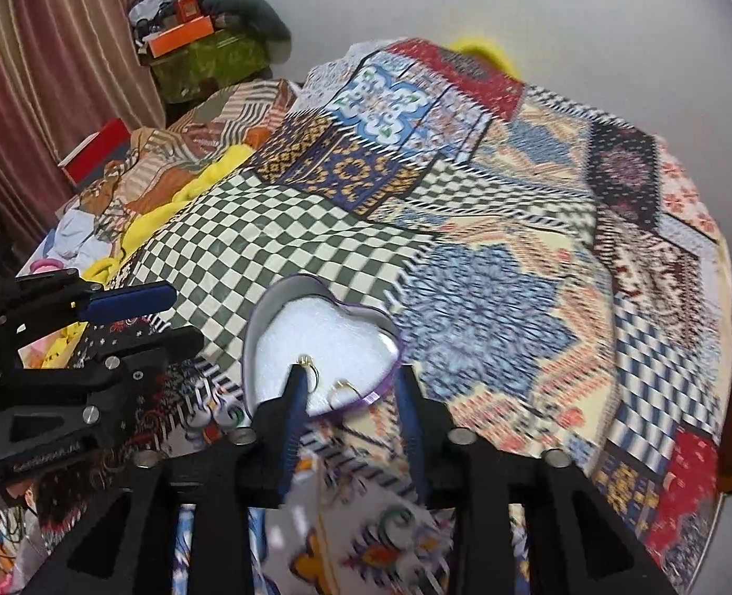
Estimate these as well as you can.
<question>Give me the range from the camera to pixel x=564, y=151. Tell me briefly.</question>
<answer>It's about 16.8 inches away.</answer>
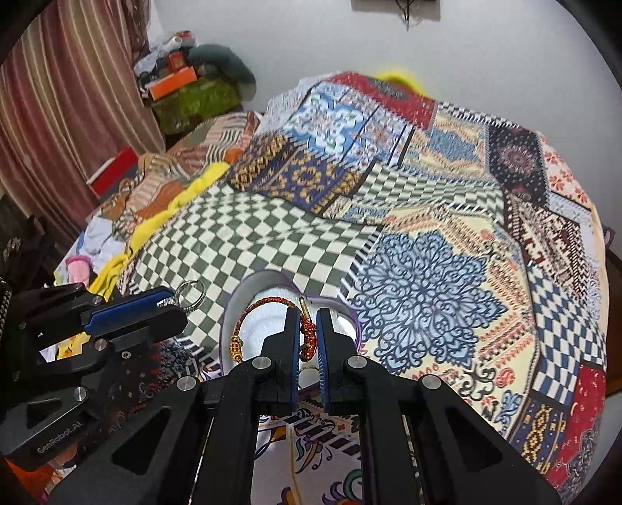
<question>Give me the range from the camera to pixel x=393, y=351. Tell me briefly.</question>
<answer>It's about 6.1 inches away.</answer>
